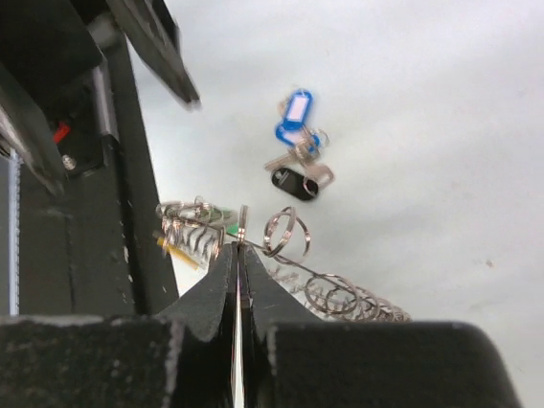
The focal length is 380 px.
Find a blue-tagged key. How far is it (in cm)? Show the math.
Position in the image: (300, 101)
Edge pixels: (285, 106), (308, 114)
Size in pixels = √((308 - 285)² + (114 - 106)²) = 24 px
True size ≈ 2.5 cm
Distance = focal length · true size / size in pixels = 380 · 2.5 / 24 = 39.6 cm
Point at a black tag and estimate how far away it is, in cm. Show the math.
Position in the image: (285, 178)
Edge pixels: (273, 172), (316, 195)
Size in pixels = √((316 - 273)² + (195 - 172)²) = 49 px
True size ≈ 4.8 cm
Distance = focal length · true size / size in pixels = 380 · 4.8 / 49 = 37.2 cm
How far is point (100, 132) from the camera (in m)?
0.422
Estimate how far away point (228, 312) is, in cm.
8.3
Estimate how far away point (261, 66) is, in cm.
41.3
